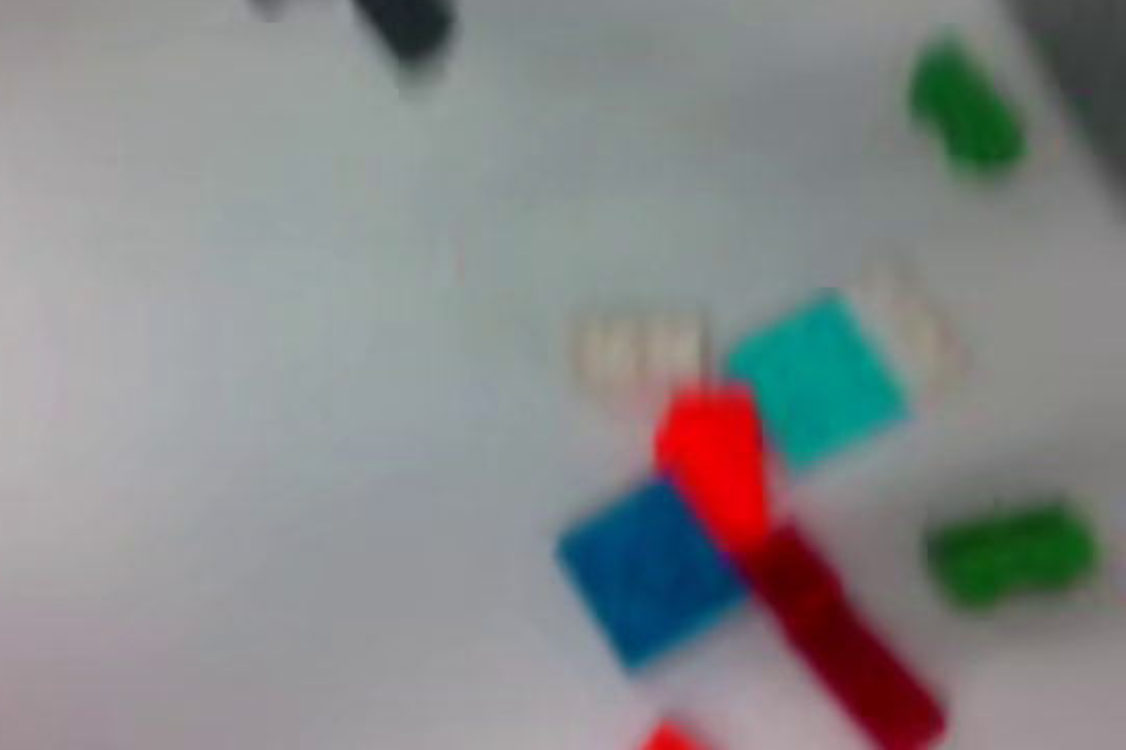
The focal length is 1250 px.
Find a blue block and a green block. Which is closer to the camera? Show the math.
Blue block: pixel (645, 565), depth: about 26.7 cm
Green block: pixel (957, 100), depth: about 29.4 cm
Compare the depths: 26.7 < 29.4
Closer: blue block
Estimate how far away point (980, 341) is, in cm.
27.9
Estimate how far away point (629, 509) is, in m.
0.273
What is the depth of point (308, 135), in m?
0.332
